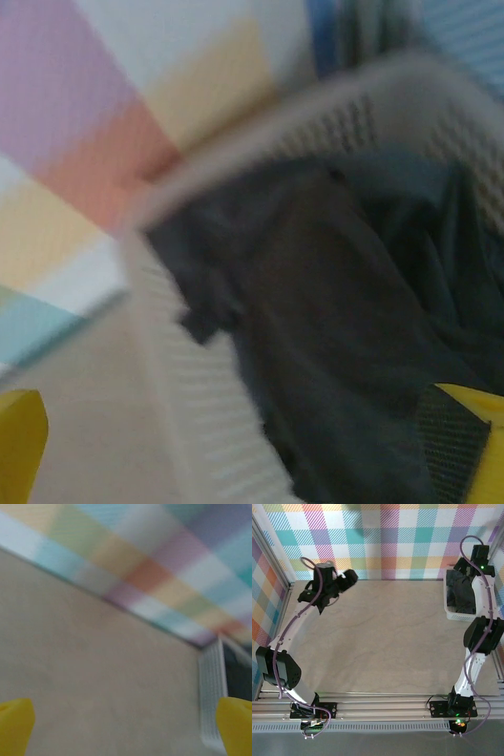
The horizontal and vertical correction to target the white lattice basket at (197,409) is 1.8 cm to the left and 13.0 cm down.
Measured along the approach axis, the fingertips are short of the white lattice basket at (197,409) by 12.1 cm.
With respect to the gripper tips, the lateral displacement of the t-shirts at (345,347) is 6.4 cm to the right.
